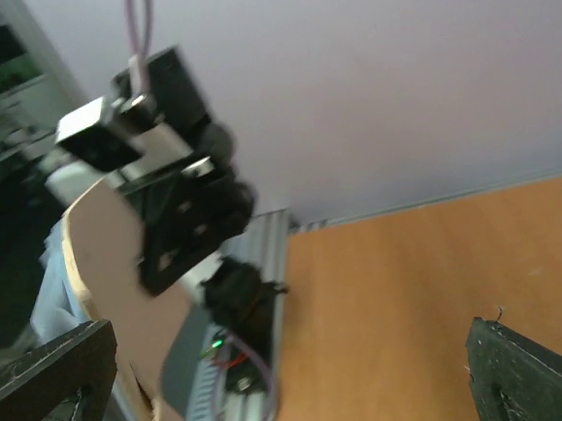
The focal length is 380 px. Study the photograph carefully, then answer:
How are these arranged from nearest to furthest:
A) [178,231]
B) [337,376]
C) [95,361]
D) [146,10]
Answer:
[95,361]
[178,231]
[337,376]
[146,10]

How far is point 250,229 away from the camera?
2.813 ft

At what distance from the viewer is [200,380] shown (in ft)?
1.946

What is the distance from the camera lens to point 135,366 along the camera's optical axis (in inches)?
7.53

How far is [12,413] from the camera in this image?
0.063 metres

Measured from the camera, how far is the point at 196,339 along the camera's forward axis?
66.0cm

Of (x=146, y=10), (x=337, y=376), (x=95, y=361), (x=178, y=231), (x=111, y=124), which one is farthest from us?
(x=146, y=10)

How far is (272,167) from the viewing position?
2.620 feet

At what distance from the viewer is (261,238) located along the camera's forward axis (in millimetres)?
819

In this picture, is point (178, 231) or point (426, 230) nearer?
point (178, 231)

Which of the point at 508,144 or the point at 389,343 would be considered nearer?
the point at 389,343

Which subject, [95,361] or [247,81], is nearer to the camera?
[95,361]

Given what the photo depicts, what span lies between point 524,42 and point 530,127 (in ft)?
0.547

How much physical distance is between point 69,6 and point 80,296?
64.4 centimetres

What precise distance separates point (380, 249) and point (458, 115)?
291mm

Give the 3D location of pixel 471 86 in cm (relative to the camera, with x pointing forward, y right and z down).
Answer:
(66.3, 33.7, -21.9)

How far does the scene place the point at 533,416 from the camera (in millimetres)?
72

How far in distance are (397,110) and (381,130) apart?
4.8cm

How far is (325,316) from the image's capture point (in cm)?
61.2

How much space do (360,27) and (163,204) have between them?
51.3cm

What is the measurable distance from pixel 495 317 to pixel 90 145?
1.745 feet

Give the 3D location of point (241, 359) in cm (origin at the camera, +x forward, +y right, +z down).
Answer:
(58.1, -6.0, 22.6)

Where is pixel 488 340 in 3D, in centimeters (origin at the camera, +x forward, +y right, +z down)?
(8.4, 4.6, 2.9)
